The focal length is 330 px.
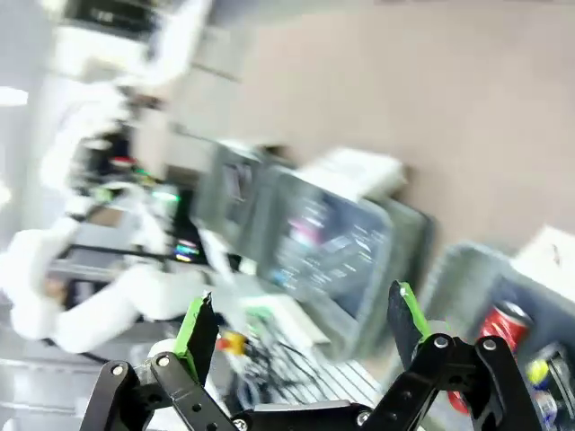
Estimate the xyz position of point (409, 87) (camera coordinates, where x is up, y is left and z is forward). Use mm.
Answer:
(201, -188, 427)

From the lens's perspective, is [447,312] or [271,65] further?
[271,65]

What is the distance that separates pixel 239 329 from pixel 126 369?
3.197 feet

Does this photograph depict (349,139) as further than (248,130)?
No

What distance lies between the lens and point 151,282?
837mm

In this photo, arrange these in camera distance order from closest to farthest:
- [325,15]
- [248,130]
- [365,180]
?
[365,180] < [325,15] < [248,130]

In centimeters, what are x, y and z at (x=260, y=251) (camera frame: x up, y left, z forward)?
(-5.3, 4.1, 63.8)

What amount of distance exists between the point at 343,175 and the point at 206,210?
0.562 meters

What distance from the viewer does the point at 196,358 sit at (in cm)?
11.8

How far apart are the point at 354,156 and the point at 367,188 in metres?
0.085

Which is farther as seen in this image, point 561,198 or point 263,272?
point 263,272

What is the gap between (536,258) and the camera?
20.6 centimetres

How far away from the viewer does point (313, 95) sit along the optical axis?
2.092 ft

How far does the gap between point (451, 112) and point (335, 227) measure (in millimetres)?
263

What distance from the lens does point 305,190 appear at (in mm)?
587

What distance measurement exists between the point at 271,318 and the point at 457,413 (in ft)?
2.027

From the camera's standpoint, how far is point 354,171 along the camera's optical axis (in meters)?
0.431

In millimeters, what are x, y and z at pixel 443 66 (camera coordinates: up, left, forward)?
(214, -220, 371)

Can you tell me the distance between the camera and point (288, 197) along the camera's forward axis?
23.98 inches

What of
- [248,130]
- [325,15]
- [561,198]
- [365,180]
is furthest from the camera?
[248,130]

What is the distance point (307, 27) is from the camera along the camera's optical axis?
0.666 m

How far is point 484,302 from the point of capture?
0.310m

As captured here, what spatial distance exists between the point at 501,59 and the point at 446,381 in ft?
1.260
